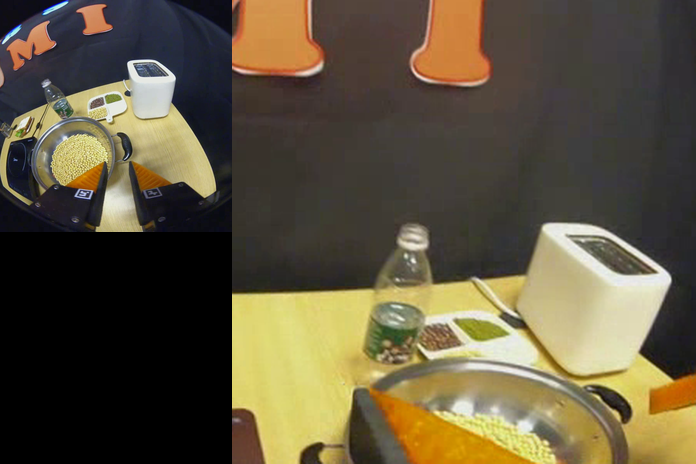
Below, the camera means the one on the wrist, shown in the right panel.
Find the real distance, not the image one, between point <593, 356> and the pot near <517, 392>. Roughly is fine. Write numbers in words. seventeen centimetres
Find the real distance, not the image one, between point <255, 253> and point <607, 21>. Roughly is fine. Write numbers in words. seventy-eight centimetres
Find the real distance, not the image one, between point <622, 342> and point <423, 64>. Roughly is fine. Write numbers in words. fifty-three centimetres
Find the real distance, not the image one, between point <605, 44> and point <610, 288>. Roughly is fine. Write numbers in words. fifty-two centimetres
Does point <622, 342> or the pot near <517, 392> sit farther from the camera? point <622, 342>
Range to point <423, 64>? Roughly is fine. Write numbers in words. seventy centimetres
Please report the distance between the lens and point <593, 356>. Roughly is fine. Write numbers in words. sixty-four centimetres
